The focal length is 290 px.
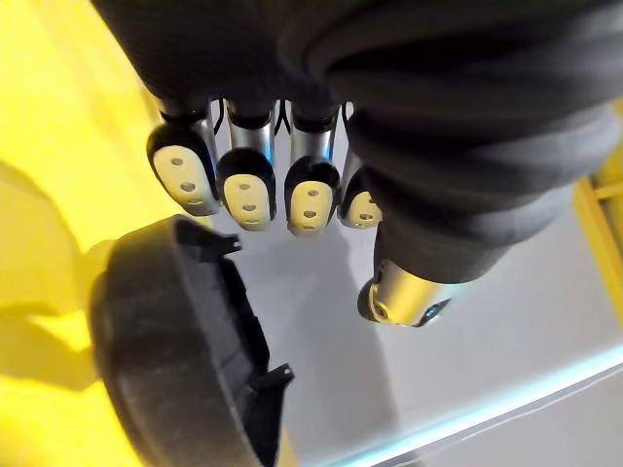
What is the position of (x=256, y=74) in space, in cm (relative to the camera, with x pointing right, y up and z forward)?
(-1.4, 3.9, 6.8)

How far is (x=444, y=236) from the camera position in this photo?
64mm

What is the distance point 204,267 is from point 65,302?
0.180ft

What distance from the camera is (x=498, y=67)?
0.140 feet

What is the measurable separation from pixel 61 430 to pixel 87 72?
0.185m

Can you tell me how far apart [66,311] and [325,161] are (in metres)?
0.114

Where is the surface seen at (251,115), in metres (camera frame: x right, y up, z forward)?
(-0.024, 0.047, 0.108)

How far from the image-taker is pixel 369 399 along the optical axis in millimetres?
755

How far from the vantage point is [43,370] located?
0.098 metres

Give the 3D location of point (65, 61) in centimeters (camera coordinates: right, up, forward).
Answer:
(-13.2, 9.5, 15.4)

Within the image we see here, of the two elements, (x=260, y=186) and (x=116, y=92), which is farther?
(x=116, y=92)

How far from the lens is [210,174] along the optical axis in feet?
0.360

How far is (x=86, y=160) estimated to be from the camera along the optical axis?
149mm

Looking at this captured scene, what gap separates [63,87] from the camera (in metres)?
0.147

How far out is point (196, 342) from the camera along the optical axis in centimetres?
10.0

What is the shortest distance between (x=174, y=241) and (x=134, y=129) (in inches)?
5.84

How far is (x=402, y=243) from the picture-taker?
3.00 inches

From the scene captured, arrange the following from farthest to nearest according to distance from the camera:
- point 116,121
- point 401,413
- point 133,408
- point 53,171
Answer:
point 401,413 → point 116,121 → point 53,171 → point 133,408

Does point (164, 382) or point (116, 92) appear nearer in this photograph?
point (164, 382)

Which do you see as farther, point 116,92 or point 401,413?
point 401,413

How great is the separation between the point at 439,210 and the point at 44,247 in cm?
13.8

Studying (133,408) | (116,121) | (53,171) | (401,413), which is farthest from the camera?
(401,413)

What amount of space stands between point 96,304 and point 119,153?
0.406 feet
